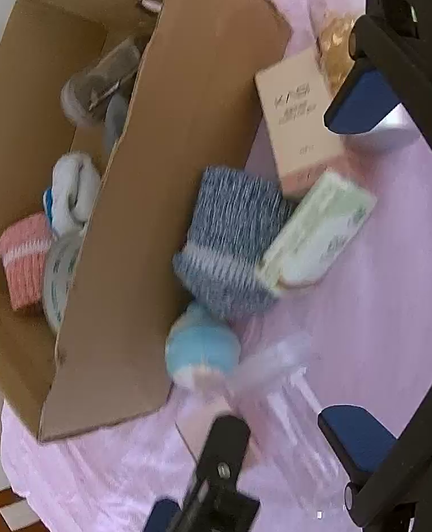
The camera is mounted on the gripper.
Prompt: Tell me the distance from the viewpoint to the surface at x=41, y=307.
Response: 14.5 inches

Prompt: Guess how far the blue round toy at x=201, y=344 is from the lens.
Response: 9.4 inches

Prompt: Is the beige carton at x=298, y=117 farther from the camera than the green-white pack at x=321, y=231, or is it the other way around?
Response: The beige carton

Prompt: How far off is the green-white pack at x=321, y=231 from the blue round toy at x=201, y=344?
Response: 3.8 inches

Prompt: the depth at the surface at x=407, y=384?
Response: 7.9 inches

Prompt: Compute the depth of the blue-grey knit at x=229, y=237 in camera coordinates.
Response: 8.6 inches

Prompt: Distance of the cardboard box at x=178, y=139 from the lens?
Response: 8.1 inches

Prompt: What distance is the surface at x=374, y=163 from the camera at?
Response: 8.3 inches

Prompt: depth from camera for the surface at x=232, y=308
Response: 8.9 inches

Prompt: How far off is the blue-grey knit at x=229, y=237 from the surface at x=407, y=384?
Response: 4.8 inches

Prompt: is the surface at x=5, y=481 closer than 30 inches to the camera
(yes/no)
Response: No

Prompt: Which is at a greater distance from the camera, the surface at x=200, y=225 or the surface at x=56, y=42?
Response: The surface at x=56, y=42

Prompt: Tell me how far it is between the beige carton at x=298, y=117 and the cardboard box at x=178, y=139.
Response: 2.6 inches

